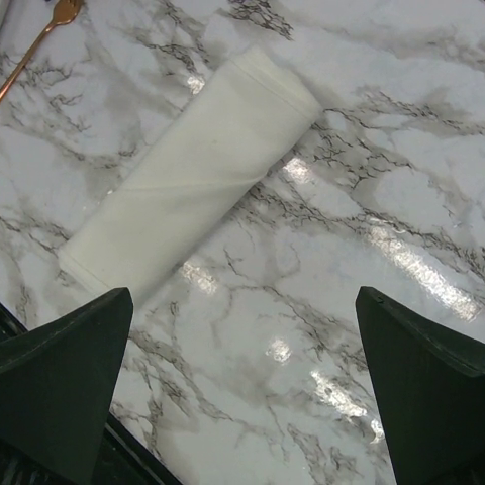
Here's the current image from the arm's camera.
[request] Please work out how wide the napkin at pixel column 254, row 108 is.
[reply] 8.4 centimeters
